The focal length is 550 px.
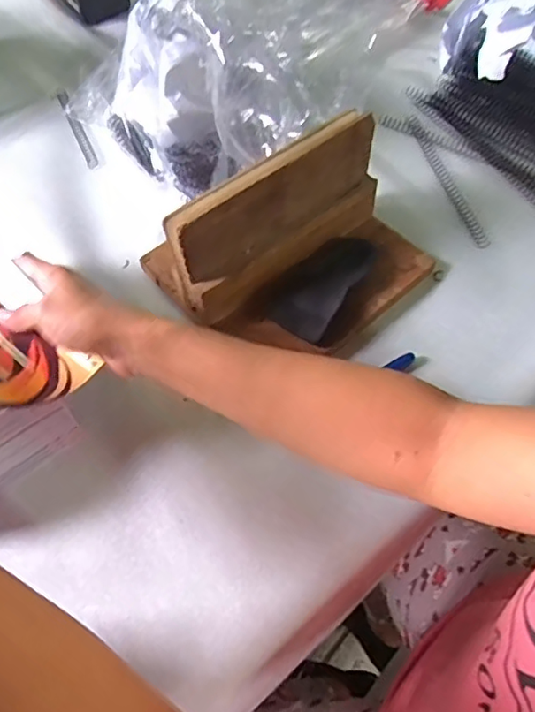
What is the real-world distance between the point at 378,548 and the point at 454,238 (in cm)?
31.9

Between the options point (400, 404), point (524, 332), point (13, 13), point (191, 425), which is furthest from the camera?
point (13, 13)

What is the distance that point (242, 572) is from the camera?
405mm

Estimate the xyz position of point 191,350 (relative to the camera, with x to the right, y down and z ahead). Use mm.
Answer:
(-49, -4, 351)

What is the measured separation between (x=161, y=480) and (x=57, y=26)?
67.9cm

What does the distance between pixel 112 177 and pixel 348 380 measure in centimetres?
41.0

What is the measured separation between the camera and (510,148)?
61.8 cm

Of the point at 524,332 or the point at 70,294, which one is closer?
the point at 70,294

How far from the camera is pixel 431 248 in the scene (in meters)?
0.554

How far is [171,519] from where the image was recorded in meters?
0.424

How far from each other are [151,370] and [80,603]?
6.93 inches

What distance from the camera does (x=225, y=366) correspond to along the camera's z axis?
1.149 feet

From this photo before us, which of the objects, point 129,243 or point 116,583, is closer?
point 116,583

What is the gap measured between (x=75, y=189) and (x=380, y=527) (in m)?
0.480

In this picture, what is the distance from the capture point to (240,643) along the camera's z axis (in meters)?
0.382

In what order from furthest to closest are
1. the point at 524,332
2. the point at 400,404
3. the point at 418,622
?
the point at 418,622
the point at 524,332
the point at 400,404

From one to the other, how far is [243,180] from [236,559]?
28.9 cm

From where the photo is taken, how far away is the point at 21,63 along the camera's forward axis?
0.782 m

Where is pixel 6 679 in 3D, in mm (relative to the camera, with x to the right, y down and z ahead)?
(-115, 142, 246)

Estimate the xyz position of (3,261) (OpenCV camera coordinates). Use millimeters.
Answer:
(-276, -98, 567)

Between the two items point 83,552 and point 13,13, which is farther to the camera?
point 13,13

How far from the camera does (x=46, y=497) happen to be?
436 mm

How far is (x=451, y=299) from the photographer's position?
51.7 centimetres
